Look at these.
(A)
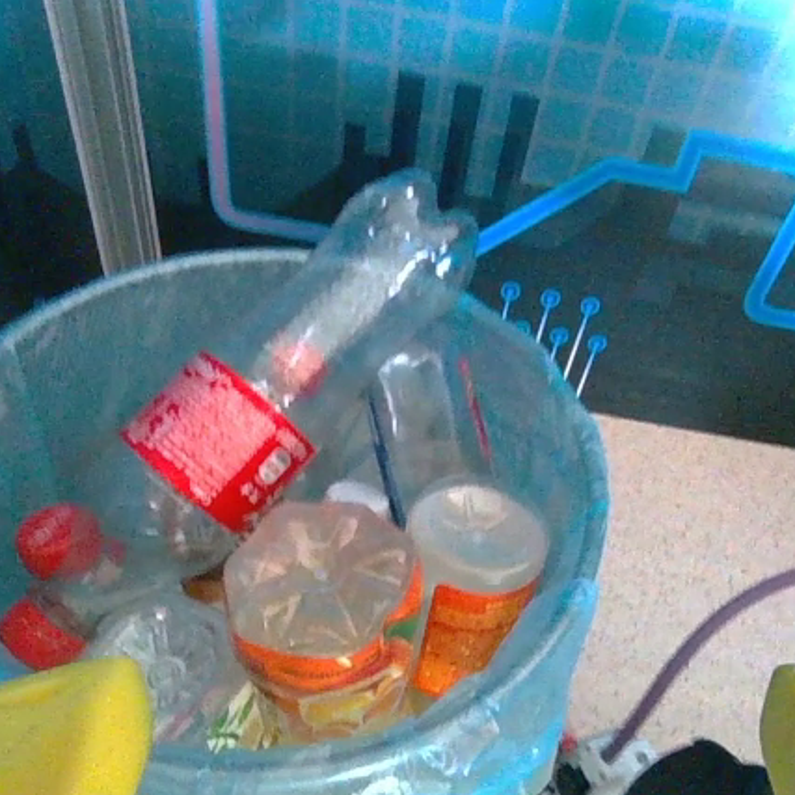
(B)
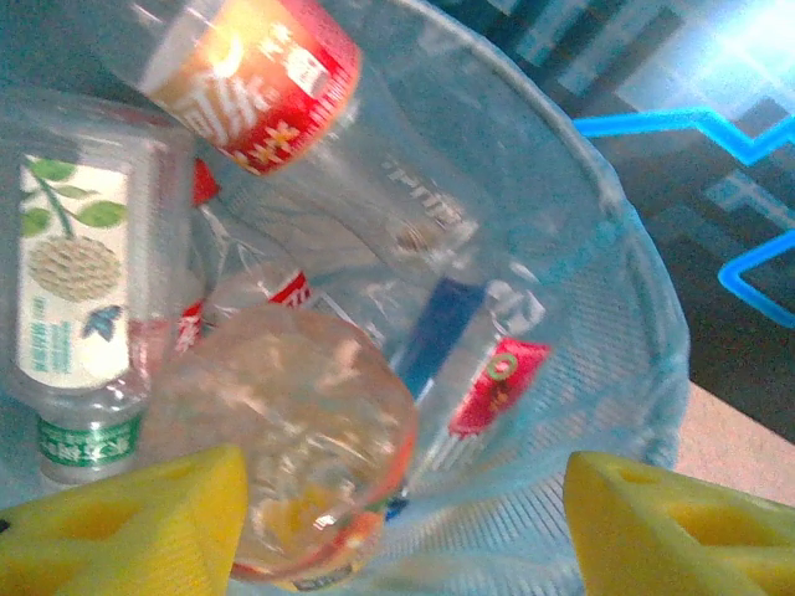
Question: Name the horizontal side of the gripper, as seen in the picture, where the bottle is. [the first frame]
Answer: Left.

